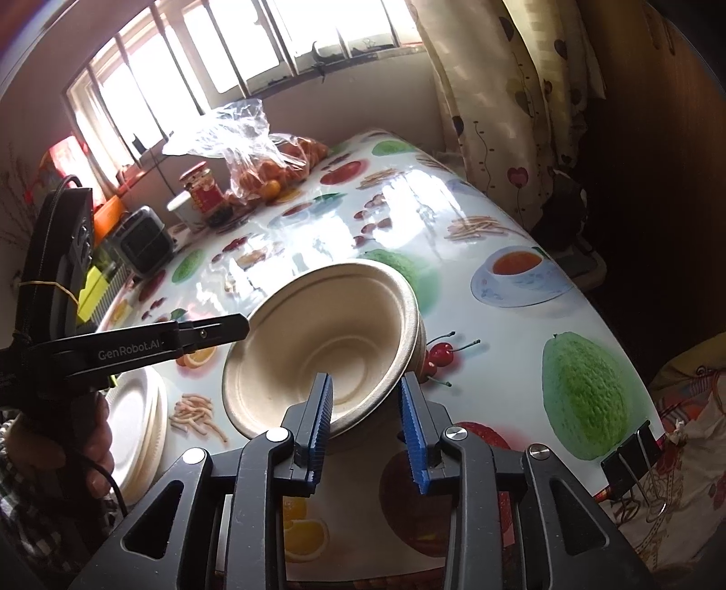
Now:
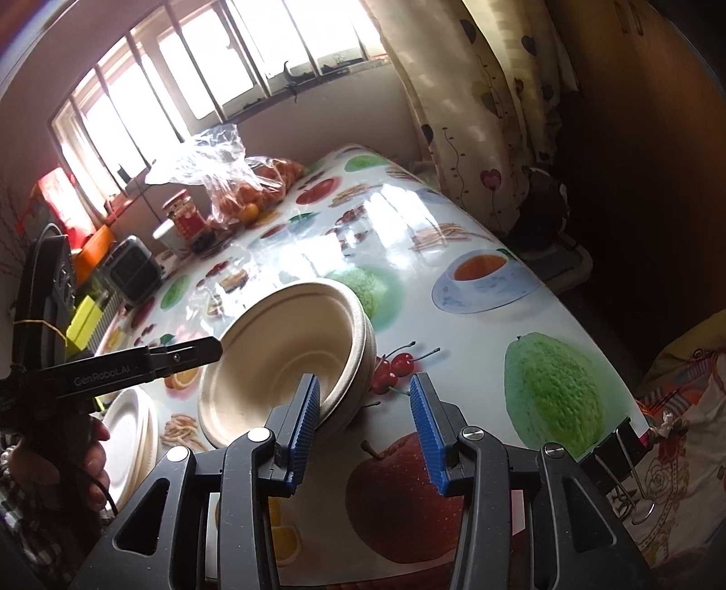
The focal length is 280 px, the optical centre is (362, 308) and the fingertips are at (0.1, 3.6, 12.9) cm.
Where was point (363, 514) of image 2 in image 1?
[398, 508]
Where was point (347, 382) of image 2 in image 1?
[401, 368]
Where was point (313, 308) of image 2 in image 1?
[351, 290]
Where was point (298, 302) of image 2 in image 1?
[336, 283]
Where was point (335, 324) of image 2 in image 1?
[375, 309]
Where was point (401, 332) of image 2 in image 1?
[439, 321]
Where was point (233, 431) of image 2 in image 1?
[260, 417]
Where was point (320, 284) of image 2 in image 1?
[364, 265]
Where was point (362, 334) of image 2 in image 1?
[415, 320]
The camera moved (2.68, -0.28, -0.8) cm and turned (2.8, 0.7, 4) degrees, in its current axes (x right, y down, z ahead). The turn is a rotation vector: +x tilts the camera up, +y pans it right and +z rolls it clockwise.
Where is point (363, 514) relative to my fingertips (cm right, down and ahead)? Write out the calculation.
In image 1: (398, 508)
Lens distortion: too large to triangulate
Depth: about 13.6 cm
Right of the camera: about 0.1 cm
Down from the camera: about 12.4 cm
Offset = (right, down, depth) - fingertips = (0.1, 12.4, 13.6) - (0.1, 3.6, 12.9) = (0.0, 8.8, 0.7) cm
Is that point where the fingertips would close? no
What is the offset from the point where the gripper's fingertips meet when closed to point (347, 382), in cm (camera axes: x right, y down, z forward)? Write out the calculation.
In image 1: (401, 368)
Lens distortion: small
Corrected for the turn = (401, 368) rotated by (-2.8, -0.7, -4) degrees = (403, 380)
Disparity in x = 403 - 347 = 56 px
Pixels from centre = 403 - 362 = 41 px
Depth = (focal length * move right - pixels from centre * move ahead) / disparity = (280 * 2.68 - 41 * (-0.8)) / 56 = (750.4 - (-32.8)) / 56 = 783.2 / 56 = 14.0 cm
Right of the camera = (x - centre x) * depth / focal length = (347 - 362) * 14.0 / 280 = -0.8 cm
Down from the camera = (y - centre y) * depth / focal length = (382 - 308) * 14.0 / 280 = 3.7 cm
Offset = (right, down, depth) - fingertips = (-0.8, 3.7, 14.0) - (0.1, 3.6, 12.9) = (-0.9, 0.1, 1.1) cm
Is that point where the fingertips would close? maybe
